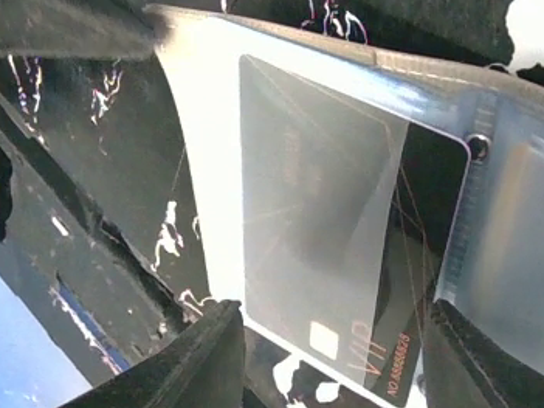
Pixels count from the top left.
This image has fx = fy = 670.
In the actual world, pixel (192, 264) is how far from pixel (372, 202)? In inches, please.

4.3

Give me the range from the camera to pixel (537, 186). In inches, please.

4.7

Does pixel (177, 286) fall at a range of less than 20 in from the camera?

yes

